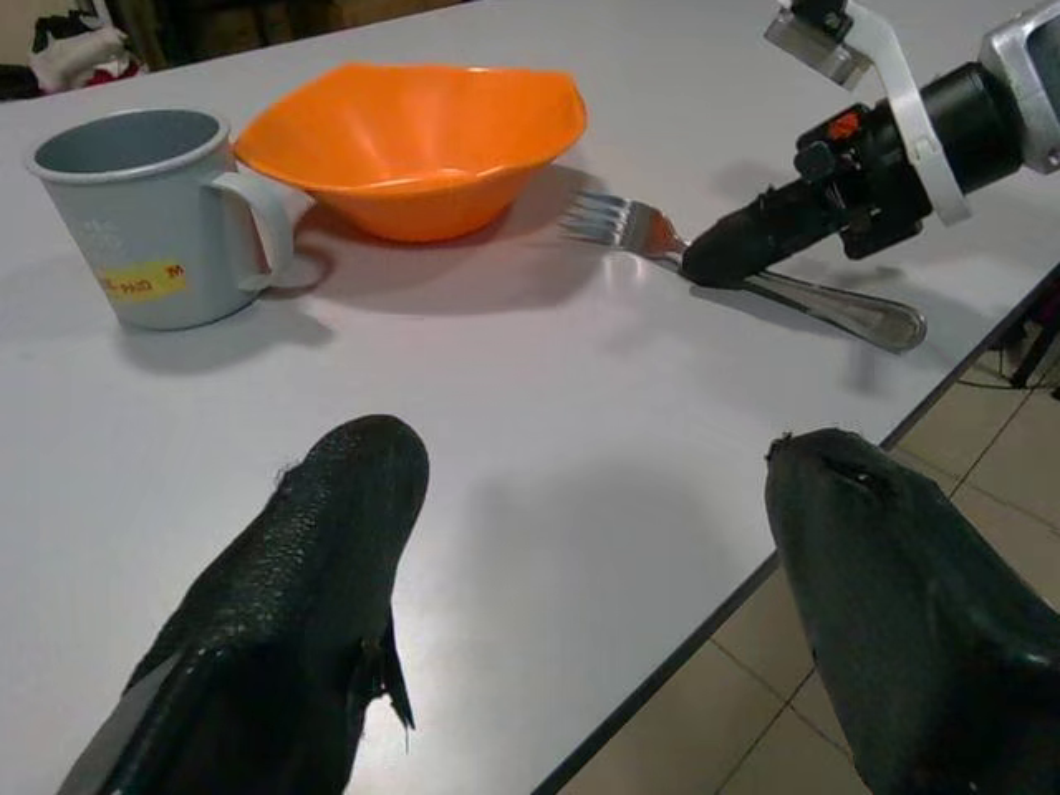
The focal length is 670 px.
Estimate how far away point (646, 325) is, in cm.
31.1
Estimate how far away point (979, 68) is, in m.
0.245
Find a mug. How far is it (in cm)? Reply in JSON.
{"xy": [139, 214], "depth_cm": 26.3}
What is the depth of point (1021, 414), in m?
1.134
